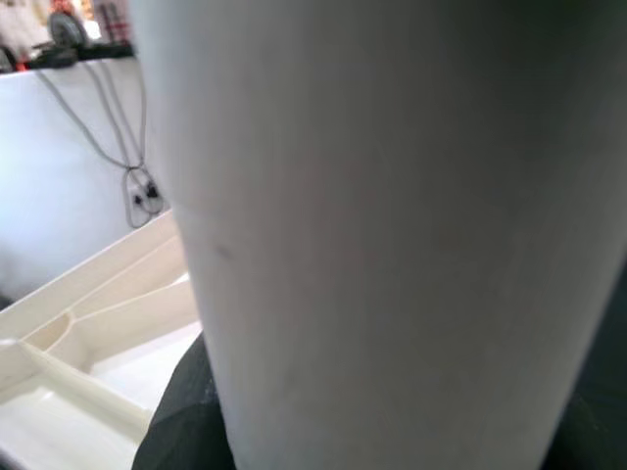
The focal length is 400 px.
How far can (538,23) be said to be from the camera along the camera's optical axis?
0.125 feet

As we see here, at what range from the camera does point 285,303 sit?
0.175 feet

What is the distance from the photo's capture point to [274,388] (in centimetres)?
6.0

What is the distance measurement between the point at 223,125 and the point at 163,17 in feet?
0.04

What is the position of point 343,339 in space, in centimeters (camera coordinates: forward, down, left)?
(5.3, 1.4, -0.4)

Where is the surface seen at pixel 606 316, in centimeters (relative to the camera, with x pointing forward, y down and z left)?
(8.0, 1.7, -5.9)

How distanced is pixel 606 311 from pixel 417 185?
6.0 cm

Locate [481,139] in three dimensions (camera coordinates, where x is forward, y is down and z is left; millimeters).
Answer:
(42, -10, -18)

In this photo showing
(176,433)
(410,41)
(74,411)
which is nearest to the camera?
(410,41)

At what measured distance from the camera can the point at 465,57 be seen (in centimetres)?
4.0

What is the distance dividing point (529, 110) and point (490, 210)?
0.037 feet

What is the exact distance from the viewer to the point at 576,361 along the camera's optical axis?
0.198ft

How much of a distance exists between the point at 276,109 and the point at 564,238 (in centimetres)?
3.8

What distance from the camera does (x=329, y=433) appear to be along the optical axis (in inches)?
2.37

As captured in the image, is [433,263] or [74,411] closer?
[433,263]

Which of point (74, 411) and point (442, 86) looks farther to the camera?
point (74, 411)

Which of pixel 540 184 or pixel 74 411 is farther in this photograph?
pixel 74 411

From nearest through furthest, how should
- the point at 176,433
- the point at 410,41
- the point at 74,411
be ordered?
the point at 410,41
the point at 176,433
the point at 74,411

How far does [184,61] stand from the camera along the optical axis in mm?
46

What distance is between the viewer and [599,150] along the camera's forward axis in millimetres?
45

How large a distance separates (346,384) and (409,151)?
33 mm

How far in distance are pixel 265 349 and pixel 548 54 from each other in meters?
0.05

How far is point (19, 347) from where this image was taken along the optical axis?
0.24 meters
